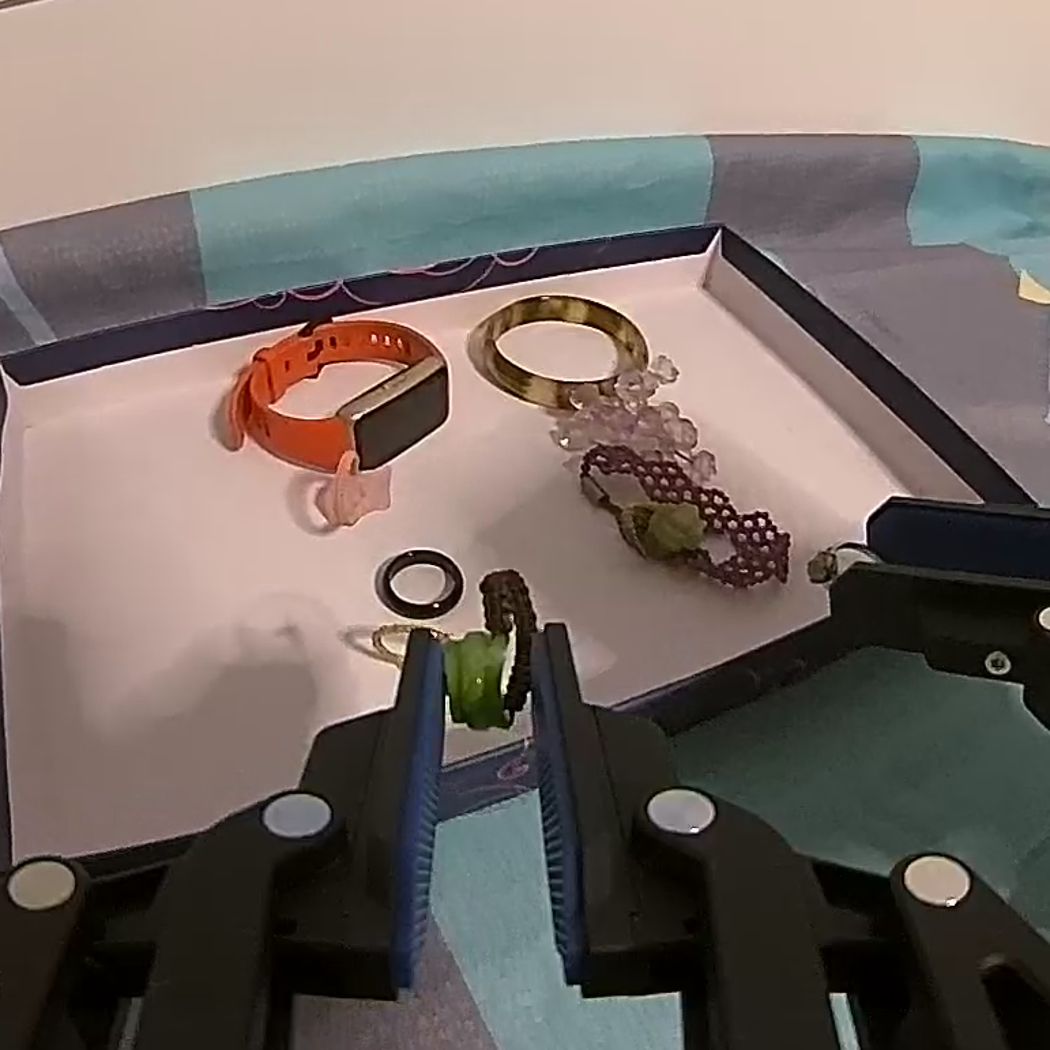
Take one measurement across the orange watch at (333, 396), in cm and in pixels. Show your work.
Real size ≈ 7.2 cm
Edge pixels: (226, 406), (447, 386)
Size in pixels = √((447 − 226)² + (406 − 386)²) = 222 px
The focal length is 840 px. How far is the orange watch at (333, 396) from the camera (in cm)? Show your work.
Depth = focal length × real size / size in pixels = 840 × 7.2 / 222 = 27.2 cm
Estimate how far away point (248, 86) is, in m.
0.315
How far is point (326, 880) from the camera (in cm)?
7.1
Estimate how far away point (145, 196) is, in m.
0.323
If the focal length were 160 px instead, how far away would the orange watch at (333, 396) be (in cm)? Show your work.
Depth = focal length × real size / size in pixels = 160 × 7.2 / 222 = 5.2 cm
